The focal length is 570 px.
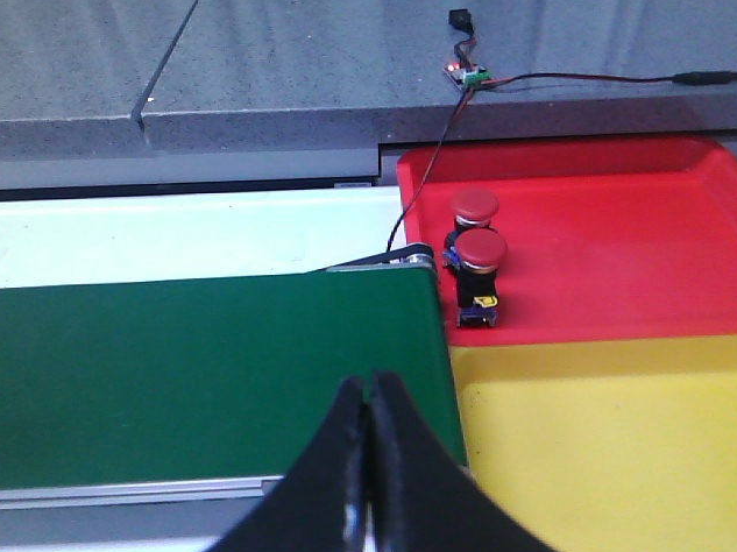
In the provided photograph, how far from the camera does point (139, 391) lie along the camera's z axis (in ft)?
1.14

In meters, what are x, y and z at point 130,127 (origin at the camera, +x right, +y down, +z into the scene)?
(-0.220, -0.138, 0.532)

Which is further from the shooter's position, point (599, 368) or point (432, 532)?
point (599, 368)

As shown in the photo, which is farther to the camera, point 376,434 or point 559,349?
point 559,349

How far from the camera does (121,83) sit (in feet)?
1.87

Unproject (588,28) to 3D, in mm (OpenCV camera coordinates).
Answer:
(244, -274, 637)

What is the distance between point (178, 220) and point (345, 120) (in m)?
0.19

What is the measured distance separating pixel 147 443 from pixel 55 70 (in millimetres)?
459

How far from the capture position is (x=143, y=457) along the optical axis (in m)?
0.32

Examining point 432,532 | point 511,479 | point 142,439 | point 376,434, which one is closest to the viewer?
point 432,532

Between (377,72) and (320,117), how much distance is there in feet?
0.30

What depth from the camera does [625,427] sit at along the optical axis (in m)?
0.40

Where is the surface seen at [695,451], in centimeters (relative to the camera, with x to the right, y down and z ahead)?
(21.4, 11.4, 38.1)

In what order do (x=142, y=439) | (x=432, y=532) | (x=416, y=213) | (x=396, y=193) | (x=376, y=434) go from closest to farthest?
(x=432, y=532)
(x=376, y=434)
(x=142, y=439)
(x=416, y=213)
(x=396, y=193)

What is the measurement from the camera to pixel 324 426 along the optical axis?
9.2cm

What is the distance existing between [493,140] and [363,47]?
178 mm

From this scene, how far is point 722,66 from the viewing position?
56.1 centimetres

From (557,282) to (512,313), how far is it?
2.23 inches

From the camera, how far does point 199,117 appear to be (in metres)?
0.53

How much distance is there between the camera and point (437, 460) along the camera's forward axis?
0.266ft

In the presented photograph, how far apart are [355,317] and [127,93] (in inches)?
13.69

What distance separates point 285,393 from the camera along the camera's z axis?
13.54 inches

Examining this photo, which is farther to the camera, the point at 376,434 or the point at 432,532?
the point at 376,434
